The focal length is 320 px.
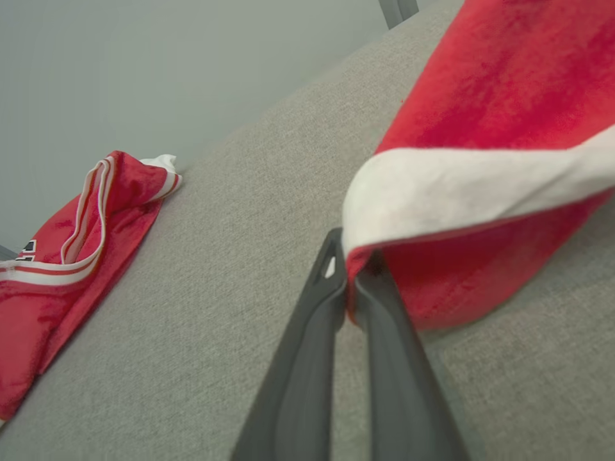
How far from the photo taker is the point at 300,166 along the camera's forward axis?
0.732ft

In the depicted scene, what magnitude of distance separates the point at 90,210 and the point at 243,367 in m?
0.203

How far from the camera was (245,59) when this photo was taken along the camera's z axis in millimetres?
529

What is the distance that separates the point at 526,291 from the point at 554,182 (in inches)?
1.77

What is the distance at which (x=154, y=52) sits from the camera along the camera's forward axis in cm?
50.0

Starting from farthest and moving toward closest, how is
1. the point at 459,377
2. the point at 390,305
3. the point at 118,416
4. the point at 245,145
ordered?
the point at 245,145 → the point at 118,416 → the point at 459,377 → the point at 390,305

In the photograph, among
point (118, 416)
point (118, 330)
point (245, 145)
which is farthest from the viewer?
point (245, 145)

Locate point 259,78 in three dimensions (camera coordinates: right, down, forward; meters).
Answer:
(-0.084, -0.268, 0.550)

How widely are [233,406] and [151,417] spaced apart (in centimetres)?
5.1

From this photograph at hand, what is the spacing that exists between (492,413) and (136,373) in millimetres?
179

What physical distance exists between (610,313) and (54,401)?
0.296 metres

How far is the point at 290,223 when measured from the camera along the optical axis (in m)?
0.192

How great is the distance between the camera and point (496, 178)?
0.270 feet

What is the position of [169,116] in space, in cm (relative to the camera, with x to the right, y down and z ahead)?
(-24.0, -20.0, 56.6)

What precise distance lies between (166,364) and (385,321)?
5.91 inches

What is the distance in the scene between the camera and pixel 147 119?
560mm

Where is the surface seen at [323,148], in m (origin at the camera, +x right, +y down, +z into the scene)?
(0.012, -0.059, 0.223)

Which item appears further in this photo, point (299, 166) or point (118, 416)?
point (299, 166)

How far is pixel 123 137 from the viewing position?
1.880 ft

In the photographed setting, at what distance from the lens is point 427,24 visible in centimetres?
25.7

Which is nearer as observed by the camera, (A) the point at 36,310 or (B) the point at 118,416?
(B) the point at 118,416

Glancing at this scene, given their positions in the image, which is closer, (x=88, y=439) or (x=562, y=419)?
(x=562, y=419)

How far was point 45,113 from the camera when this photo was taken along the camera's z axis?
525 mm
